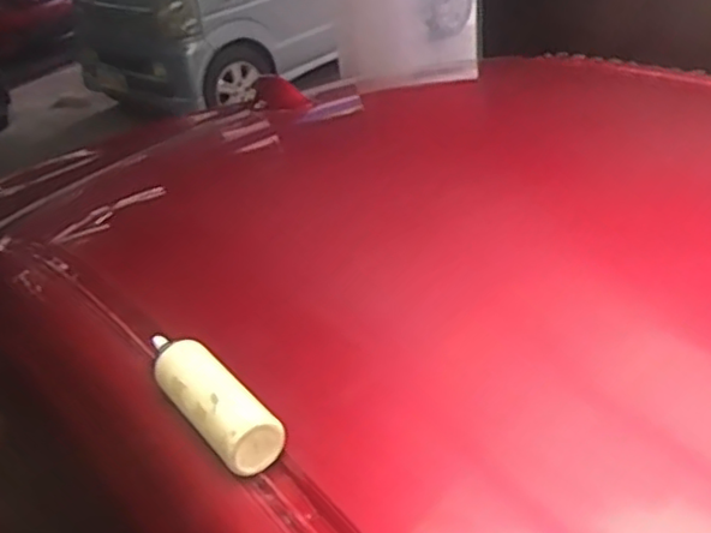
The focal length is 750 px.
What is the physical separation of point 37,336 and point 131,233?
0.273 metres

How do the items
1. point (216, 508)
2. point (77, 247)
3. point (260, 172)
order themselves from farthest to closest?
point (260, 172) > point (77, 247) > point (216, 508)

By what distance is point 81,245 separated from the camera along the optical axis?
4.851 feet

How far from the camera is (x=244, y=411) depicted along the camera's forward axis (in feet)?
2.052

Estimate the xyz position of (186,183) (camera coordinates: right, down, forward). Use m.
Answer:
(-0.355, -0.176, 1.576)

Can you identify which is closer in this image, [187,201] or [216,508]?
[216,508]

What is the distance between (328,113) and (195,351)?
2.827 feet

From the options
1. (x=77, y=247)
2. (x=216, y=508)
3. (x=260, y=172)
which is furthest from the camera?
(x=260, y=172)

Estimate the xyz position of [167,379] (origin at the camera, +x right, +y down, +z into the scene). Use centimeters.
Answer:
(-17.4, 10.5, 69.3)

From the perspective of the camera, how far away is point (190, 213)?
1.606 meters

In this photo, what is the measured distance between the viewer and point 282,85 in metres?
1.401

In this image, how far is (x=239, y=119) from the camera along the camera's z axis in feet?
4.998

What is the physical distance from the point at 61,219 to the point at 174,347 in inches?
32.84

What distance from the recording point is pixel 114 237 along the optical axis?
1.530m

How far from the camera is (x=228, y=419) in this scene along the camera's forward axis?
61.5 centimetres

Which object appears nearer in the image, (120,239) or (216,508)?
(216,508)

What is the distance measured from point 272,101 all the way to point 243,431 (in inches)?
36.91

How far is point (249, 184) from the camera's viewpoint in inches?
63.62

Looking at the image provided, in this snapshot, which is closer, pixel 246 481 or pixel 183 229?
pixel 246 481

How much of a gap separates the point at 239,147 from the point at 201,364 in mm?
987

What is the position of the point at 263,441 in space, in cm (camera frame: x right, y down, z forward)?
(-7.6, 14.5, 62.1)

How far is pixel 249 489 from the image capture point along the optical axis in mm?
627

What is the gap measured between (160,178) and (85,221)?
17.2cm
